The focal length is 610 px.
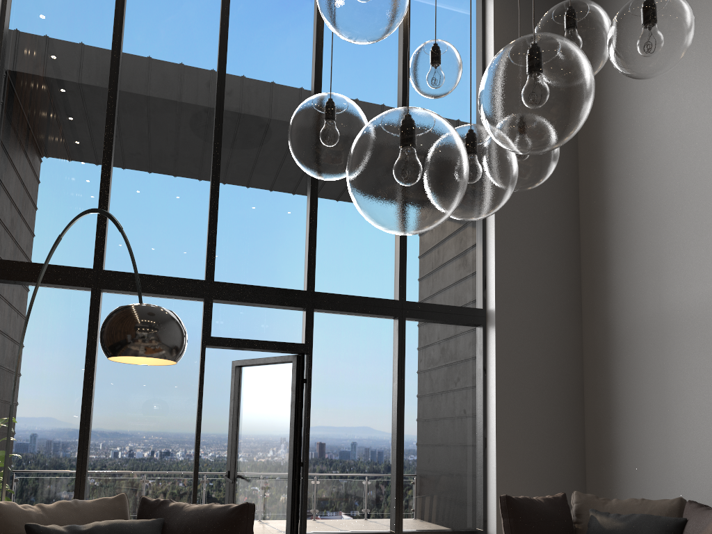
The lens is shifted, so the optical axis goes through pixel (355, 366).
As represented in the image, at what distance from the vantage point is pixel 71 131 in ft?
16.2

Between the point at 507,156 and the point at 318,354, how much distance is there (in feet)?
12.9

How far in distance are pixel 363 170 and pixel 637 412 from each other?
15.5 ft

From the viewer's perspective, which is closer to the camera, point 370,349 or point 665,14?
point 665,14

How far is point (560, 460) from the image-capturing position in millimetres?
5650

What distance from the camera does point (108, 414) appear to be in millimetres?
4766

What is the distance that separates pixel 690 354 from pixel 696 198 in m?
1.21

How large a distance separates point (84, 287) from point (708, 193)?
190 inches

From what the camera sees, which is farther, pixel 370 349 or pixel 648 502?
pixel 370 349

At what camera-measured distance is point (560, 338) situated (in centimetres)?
581

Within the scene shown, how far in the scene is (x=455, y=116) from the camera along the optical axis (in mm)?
6065

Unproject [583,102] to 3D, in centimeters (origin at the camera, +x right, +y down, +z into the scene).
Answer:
(46, -53, 122)

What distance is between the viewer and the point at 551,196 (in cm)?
598

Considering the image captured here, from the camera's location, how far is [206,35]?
5.38 m

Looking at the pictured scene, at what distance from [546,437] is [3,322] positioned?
4666 millimetres

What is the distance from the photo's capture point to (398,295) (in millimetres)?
5551

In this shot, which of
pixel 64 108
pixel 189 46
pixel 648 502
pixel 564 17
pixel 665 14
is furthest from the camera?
pixel 189 46

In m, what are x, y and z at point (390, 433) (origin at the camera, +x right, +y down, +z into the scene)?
(0.31, 0.61, 5.46)

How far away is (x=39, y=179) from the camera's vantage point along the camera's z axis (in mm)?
4817

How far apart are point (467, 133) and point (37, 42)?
194 inches

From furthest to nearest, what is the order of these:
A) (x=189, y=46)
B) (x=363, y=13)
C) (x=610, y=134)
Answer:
(x=610, y=134)
(x=189, y=46)
(x=363, y=13)

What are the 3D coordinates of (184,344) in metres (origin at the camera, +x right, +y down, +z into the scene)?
(-0.66, -0.08, 2.33)

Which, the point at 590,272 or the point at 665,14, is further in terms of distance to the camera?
the point at 590,272
